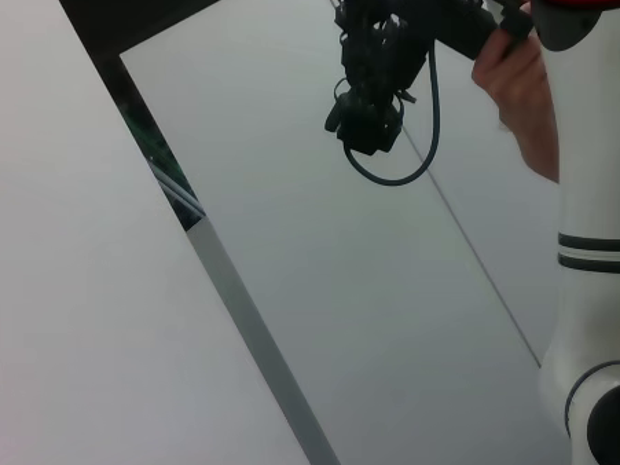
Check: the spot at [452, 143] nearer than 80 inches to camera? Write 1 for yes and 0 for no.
1
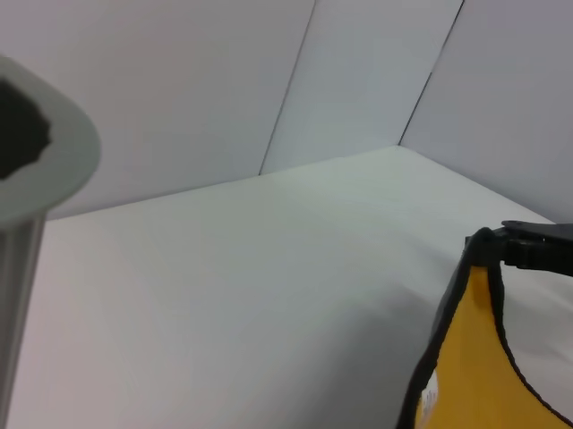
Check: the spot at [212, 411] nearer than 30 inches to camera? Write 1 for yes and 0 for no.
1
